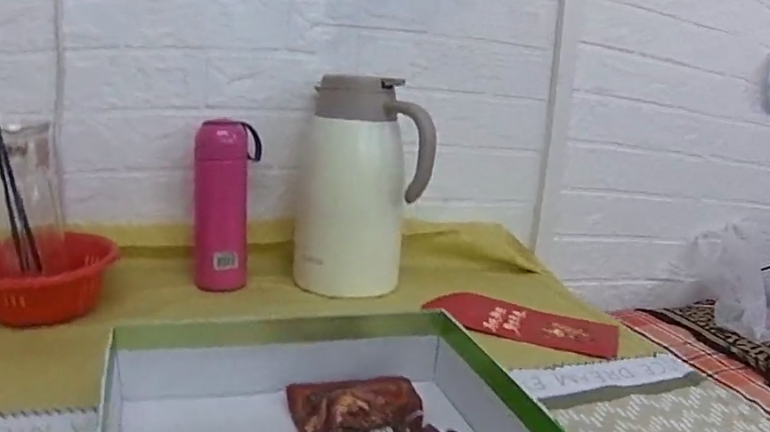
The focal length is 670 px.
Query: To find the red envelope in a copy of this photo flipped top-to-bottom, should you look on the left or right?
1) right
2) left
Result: 1
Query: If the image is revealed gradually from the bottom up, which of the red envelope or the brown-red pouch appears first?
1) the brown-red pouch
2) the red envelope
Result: 1
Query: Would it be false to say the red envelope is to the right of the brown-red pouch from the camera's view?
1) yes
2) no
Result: 2
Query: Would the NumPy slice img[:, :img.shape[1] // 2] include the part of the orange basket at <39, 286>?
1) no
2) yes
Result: 2
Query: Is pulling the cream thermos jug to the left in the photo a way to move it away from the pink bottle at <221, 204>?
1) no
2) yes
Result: 1
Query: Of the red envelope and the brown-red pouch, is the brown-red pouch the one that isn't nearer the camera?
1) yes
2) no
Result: 2
